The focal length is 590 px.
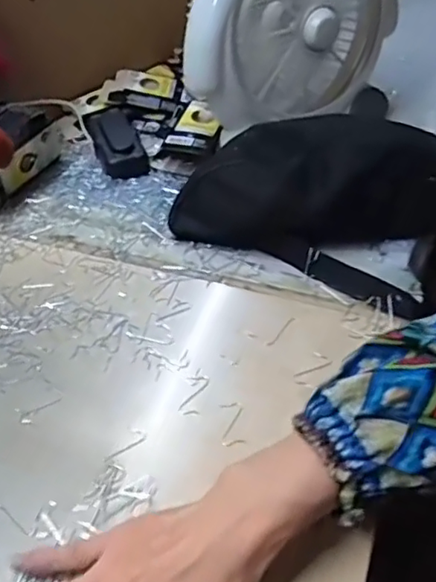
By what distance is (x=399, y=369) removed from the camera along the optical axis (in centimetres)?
32.8

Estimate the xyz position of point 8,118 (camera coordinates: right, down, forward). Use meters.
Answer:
(-0.219, -0.179, 0.603)

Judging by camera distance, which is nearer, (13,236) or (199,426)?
(199,426)

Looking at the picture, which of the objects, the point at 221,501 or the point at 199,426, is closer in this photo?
the point at 221,501

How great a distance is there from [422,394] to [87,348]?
269 mm

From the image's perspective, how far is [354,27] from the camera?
68.2 centimetres

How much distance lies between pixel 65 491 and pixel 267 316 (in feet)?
0.681

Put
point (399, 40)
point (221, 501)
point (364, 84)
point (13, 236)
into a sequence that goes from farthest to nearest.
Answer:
point (399, 40) > point (364, 84) > point (13, 236) > point (221, 501)

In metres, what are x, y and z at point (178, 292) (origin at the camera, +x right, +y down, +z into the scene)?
(-0.035, 0.001, 0.513)

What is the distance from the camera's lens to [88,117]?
703 mm

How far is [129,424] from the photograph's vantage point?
42.6 cm

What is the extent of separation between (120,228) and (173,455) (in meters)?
0.252

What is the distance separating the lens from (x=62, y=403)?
441mm

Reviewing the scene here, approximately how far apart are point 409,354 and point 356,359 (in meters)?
0.030

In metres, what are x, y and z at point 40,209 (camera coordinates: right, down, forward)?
(-0.188, -0.086, 0.613)

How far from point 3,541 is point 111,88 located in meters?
0.549

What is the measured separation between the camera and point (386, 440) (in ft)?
1.067

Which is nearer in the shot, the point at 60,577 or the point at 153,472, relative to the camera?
the point at 60,577

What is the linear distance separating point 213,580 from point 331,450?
0.093 m

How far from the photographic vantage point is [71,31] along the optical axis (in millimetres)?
804

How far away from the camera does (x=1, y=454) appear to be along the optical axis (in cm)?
41.4

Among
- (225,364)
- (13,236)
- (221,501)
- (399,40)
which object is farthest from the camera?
(399,40)

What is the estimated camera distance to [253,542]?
317 mm
